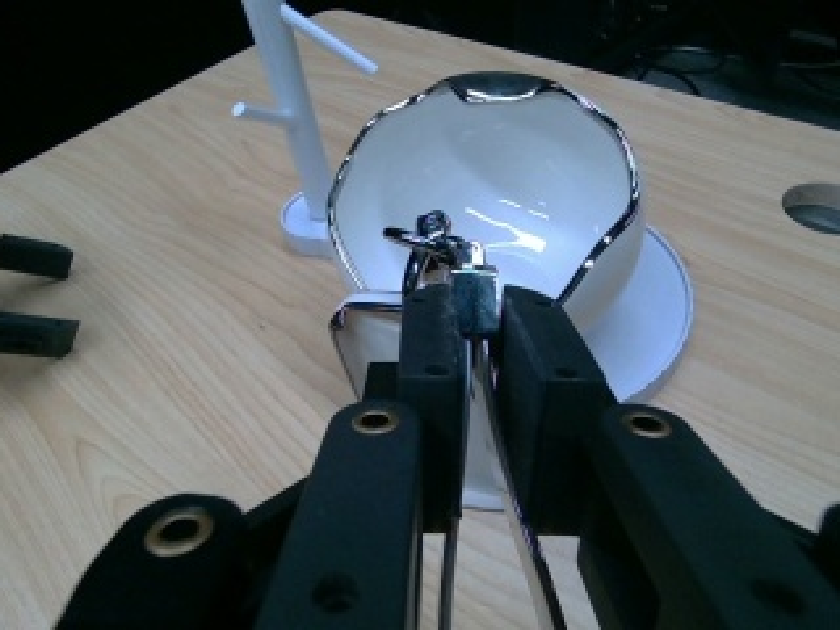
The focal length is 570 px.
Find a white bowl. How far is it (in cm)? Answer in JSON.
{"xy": [497, 150], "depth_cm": 29.0}
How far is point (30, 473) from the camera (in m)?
0.280
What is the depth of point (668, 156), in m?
0.387
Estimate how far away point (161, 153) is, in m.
0.477
